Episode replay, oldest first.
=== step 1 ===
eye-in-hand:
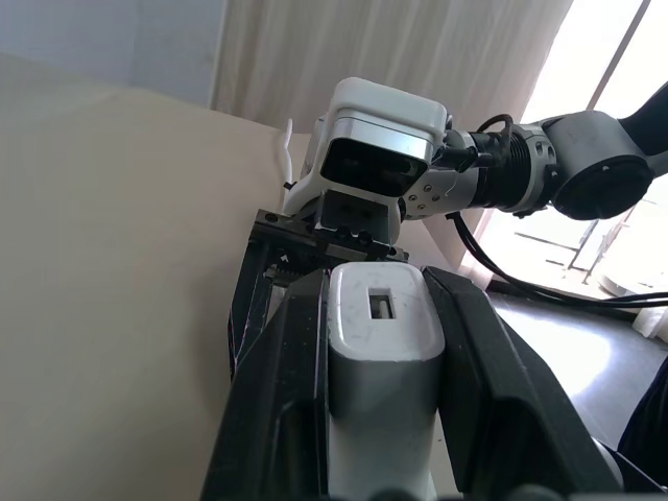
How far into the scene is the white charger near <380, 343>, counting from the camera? 75 mm
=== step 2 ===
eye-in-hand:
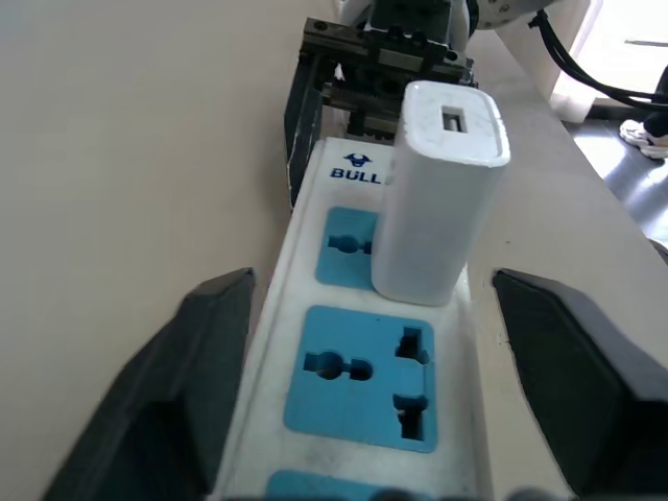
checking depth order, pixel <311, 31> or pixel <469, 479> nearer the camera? Pixel <469, 479>
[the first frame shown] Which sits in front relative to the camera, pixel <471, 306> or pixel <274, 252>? Pixel <471, 306>
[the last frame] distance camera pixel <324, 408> 84 mm
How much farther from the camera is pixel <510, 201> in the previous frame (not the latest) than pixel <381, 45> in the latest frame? 127 mm
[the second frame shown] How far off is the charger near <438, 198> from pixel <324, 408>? 49 mm
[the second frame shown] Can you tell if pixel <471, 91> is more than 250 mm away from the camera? No
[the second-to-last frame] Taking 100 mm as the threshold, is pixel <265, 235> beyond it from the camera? Yes
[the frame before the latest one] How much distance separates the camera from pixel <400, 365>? 72 mm
